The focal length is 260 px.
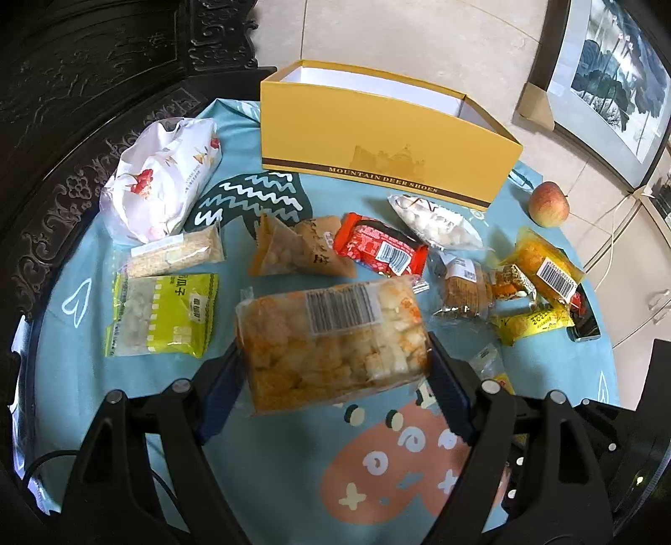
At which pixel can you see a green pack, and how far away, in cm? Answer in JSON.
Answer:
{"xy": [162, 315], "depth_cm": 16.7}

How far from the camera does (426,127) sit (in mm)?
243

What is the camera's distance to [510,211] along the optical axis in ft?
1.127

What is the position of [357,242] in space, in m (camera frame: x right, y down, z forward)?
(0.020, -0.022, 0.223)

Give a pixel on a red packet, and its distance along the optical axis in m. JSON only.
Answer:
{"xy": [380, 250], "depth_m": 0.222}

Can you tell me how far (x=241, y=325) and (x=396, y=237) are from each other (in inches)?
7.02

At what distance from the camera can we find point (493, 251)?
0.911ft

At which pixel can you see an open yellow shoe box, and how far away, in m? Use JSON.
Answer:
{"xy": [378, 147], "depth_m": 0.274}

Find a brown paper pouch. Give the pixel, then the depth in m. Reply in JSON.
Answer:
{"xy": [300, 252], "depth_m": 0.204}

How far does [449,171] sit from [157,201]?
339 mm

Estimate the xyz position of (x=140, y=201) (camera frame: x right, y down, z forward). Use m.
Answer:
(-0.196, -0.067, 0.200)

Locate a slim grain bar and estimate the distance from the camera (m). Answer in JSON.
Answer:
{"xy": [176, 252], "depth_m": 0.205}

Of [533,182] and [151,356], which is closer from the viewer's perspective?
[151,356]

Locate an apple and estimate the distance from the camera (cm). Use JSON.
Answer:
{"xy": [548, 204], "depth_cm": 29.5}

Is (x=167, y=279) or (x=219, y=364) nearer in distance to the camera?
(x=219, y=364)

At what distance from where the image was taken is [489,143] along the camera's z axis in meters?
0.242

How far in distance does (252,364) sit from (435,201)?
1.023 ft

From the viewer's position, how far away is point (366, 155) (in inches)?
11.20

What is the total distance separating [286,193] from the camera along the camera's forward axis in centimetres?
29.2

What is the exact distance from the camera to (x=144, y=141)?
0.191 metres

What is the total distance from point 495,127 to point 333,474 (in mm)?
452

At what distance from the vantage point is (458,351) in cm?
19.6
